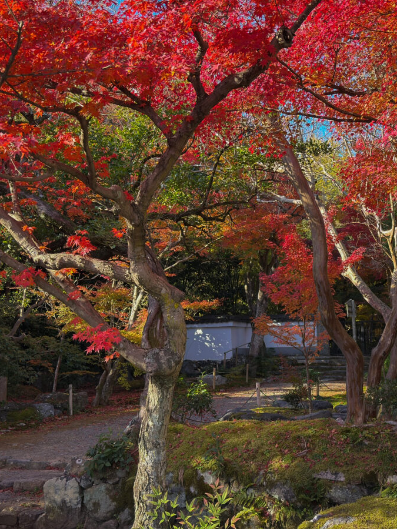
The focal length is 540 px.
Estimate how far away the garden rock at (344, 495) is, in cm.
507.0
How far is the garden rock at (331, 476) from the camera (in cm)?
516.8
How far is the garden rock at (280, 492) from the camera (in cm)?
518.8
